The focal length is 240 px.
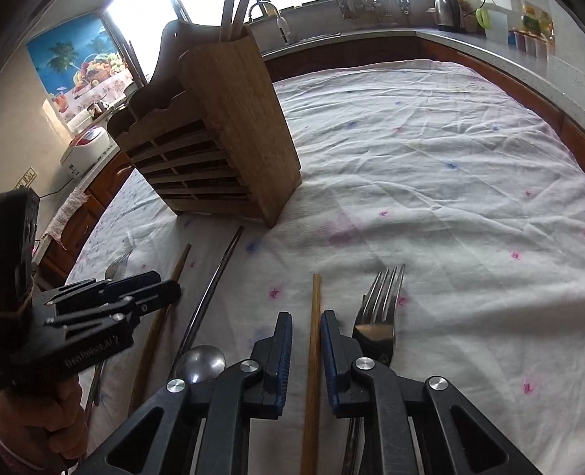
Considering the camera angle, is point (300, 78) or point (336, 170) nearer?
point (336, 170)

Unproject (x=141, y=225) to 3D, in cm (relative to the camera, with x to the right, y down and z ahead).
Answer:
(-20.6, -2.1, 28.3)

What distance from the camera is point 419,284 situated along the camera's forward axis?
0.387ft

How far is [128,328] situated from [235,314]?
7.0cm

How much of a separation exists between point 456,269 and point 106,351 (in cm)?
19.7

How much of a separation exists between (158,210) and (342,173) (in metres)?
0.23

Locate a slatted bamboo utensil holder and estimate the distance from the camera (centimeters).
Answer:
(222, 144), 13.4 centimeters

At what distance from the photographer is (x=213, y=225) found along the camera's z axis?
0.21 meters

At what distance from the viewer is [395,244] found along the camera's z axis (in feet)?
0.46

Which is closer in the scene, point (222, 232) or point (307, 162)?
point (222, 232)

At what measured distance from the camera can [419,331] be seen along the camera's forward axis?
0.10 meters

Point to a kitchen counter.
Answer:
(497, 54)

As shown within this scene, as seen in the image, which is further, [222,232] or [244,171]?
[222,232]

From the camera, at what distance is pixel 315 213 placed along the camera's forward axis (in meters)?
0.18

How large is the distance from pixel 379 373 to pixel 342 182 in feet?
0.51

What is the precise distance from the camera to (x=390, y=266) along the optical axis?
132mm

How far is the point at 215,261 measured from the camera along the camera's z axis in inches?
7.23

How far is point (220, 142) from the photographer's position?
0.13 m

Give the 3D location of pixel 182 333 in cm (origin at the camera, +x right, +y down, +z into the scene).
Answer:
(-8.0, 6.7, 15.2)

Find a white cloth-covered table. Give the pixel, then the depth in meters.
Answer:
(458, 176), 0.154 meters
